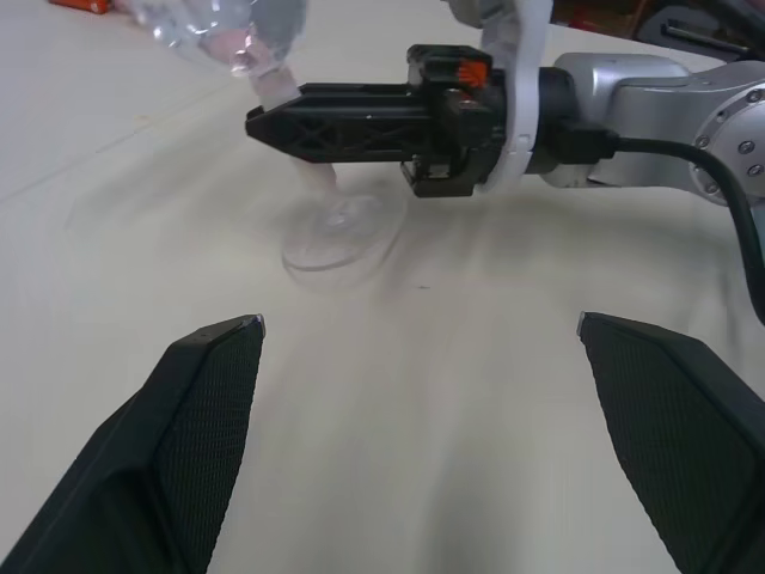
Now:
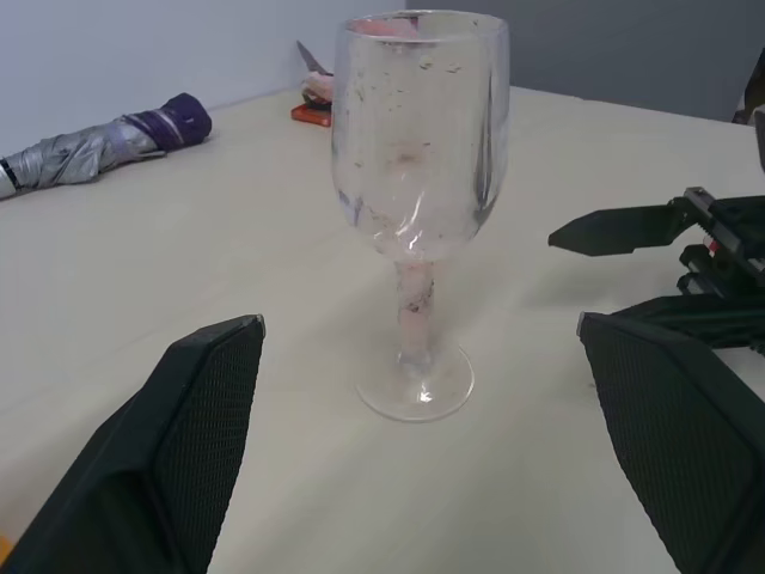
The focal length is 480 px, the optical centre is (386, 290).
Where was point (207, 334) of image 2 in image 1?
on the gripper
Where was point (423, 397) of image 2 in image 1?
hidden
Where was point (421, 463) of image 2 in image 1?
hidden
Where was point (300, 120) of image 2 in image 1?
[61, 4]
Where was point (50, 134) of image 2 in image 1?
out of view
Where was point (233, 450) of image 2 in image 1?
on the gripper
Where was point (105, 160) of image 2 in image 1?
out of view
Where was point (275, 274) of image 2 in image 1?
[28, 200]
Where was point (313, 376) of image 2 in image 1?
[88, 321]
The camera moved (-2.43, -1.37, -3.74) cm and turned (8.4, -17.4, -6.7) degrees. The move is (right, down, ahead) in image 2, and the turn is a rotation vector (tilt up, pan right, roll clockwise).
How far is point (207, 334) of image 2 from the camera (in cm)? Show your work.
Same point in image 1: it moves with the camera, so can't triangulate
Estimated depth ≈ 8.4 cm
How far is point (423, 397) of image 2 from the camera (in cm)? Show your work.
Same point in image 1: hidden, so can't triangulate
Estimated depth ≈ 25.3 cm
